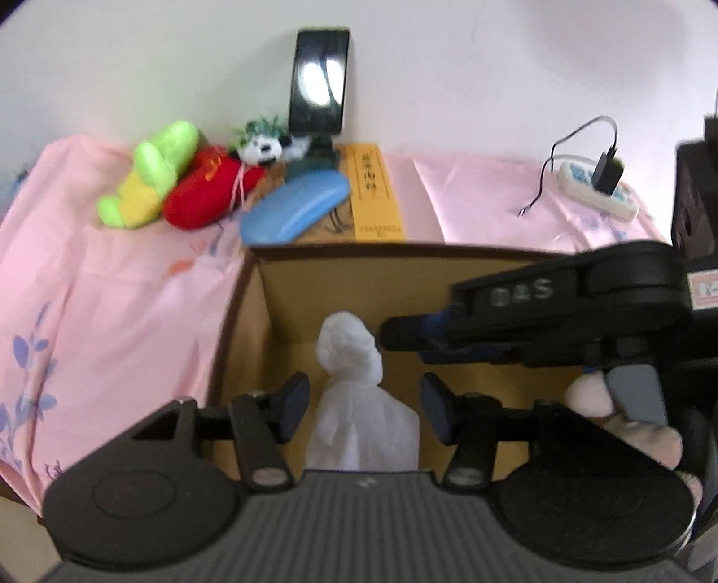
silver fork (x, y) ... not in this picture
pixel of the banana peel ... not in the image
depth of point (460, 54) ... 389 mm
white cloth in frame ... true
